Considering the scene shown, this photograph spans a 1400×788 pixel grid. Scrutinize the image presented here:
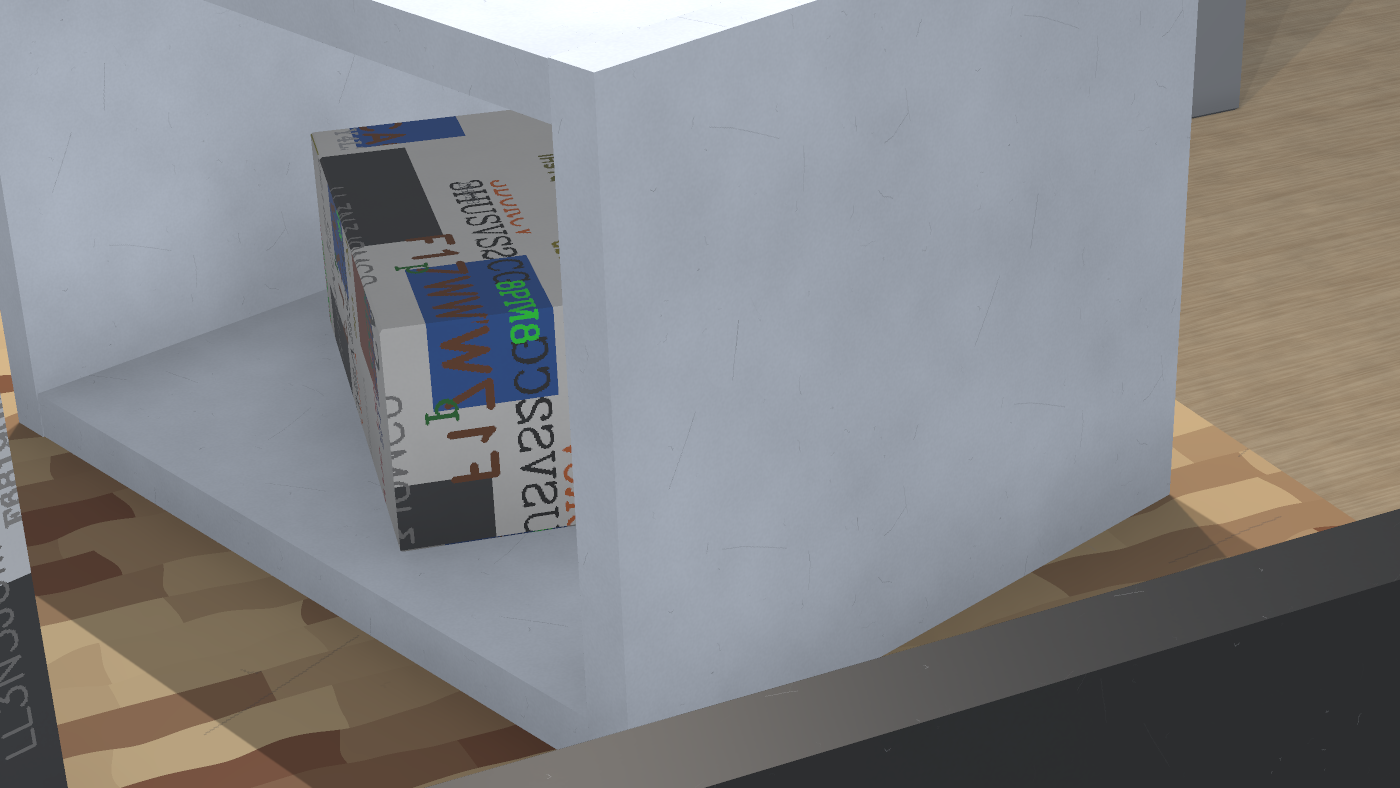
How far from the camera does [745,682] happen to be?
1.967ft

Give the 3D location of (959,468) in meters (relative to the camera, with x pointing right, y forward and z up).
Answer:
(0.065, 0.633, -0.019)

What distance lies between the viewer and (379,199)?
0.713 metres

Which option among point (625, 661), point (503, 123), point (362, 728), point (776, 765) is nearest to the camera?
point (776, 765)

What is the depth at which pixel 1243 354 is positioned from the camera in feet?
8.935

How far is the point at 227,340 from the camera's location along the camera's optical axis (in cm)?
78.5

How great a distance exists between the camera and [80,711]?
62.3cm

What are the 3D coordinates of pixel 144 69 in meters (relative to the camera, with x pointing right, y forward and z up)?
(-0.165, 0.746, 0.096)

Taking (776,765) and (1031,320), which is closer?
(776,765)

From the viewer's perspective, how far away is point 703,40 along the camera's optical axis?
524 millimetres

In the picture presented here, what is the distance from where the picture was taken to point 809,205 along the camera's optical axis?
56.3 centimetres

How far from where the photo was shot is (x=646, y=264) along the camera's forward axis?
0.533m

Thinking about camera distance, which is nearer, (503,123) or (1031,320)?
(1031,320)

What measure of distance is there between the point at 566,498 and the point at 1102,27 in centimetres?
18.5

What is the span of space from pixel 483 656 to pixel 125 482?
0.167 meters

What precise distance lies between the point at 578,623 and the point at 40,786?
0.469 feet

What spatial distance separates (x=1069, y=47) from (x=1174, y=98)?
0.050 meters

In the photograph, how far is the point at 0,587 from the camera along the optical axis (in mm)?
518

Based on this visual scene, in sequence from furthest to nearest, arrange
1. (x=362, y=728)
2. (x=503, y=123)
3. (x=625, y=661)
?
(x=503, y=123) > (x=362, y=728) > (x=625, y=661)

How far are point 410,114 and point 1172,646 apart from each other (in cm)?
46.1

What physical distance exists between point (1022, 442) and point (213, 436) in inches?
9.31

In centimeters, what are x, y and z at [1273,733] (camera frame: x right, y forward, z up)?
(9.9, 43.3, -5.9)
